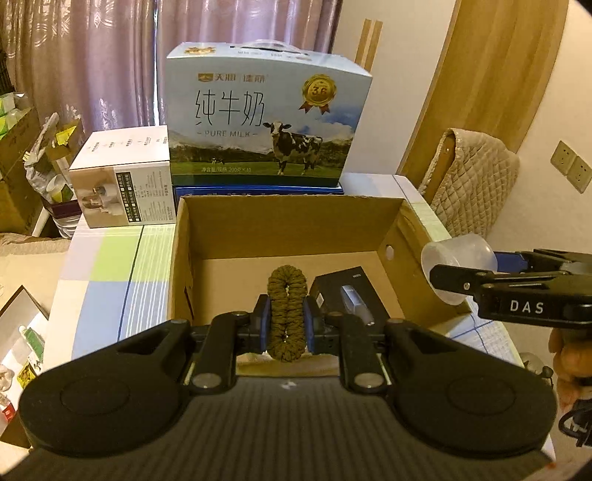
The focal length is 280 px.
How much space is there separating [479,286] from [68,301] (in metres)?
0.50

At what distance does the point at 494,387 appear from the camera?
46mm

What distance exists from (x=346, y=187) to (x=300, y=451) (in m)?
0.63

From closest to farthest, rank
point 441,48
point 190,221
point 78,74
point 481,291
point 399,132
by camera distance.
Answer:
point 481,291, point 190,221, point 441,48, point 399,132, point 78,74

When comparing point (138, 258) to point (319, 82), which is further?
point (138, 258)

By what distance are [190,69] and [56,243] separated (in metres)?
0.80

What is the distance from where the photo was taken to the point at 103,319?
321 millimetres

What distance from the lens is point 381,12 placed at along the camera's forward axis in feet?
2.19

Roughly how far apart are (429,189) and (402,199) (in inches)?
15.50

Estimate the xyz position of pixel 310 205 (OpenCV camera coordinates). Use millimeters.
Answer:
(31, -41, 384)

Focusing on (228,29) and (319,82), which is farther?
(228,29)

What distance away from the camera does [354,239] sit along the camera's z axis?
0.46m

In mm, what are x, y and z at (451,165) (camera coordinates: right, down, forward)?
(440, -187, 640)

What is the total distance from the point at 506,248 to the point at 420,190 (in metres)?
0.47

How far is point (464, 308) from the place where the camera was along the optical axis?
0.927 ft

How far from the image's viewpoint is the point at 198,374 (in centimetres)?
6.1

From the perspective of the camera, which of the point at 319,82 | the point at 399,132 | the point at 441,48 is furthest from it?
the point at 399,132

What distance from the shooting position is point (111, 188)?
0.38 m

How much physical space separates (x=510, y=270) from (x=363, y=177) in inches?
20.55

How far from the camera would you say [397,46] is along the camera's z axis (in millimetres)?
634

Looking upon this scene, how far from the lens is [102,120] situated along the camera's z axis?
115.9 cm

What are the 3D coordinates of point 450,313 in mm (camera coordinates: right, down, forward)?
(212, 104, 306)

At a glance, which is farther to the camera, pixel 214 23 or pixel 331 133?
pixel 214 23
